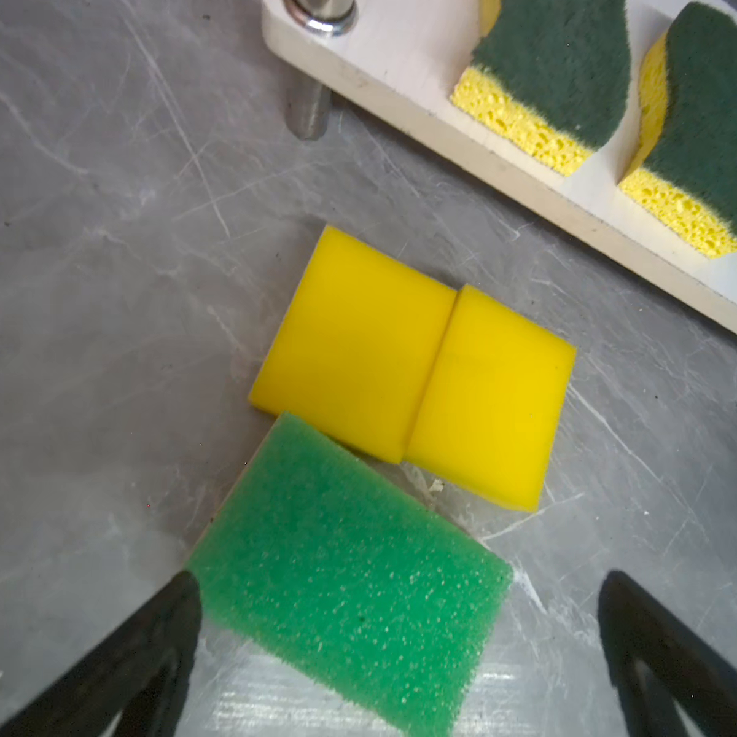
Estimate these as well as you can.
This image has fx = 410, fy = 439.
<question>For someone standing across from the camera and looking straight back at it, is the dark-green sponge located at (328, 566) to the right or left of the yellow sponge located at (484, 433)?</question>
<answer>Right.</answer>
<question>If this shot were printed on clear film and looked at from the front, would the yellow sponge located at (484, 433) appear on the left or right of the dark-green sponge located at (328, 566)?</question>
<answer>Right.</answer>
